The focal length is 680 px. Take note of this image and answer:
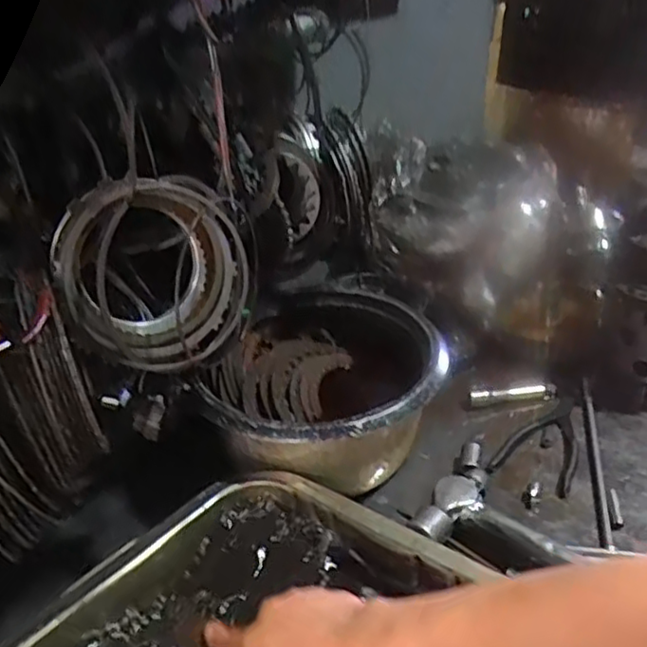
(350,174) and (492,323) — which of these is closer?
(350,174)

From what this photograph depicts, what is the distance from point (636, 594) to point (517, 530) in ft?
0.994

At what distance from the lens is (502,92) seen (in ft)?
4.467

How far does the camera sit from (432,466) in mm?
817

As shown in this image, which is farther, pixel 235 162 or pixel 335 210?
pixel 335 210

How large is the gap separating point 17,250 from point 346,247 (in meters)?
0.447

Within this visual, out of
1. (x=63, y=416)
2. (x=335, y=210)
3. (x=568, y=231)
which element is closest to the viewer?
(x=63, y=416)

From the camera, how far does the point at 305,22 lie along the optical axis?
77.5cm

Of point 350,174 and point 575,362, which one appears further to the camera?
point 575,362

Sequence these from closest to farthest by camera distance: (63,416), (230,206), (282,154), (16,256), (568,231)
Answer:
(63,416)
(16,256)
(230,206)
(282,154)
(568,231)

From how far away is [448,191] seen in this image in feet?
3.196

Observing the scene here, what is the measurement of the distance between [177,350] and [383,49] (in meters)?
0.849

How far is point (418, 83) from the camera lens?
126.5 centimetres

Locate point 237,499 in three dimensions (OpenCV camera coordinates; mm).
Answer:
(-89, 183, 701)

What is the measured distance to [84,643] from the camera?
58.8 centimetres

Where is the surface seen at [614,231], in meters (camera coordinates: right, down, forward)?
(0.438, -0.138, 1.011)

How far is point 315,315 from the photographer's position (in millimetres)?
912

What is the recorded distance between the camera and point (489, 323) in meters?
0.994

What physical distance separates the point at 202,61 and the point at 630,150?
929 mm

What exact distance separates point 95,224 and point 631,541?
1.953ft

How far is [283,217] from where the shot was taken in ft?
2.361

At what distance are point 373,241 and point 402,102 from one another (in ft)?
1.223

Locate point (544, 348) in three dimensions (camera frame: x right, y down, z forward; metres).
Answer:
(0.313, 0.036, 0.948)
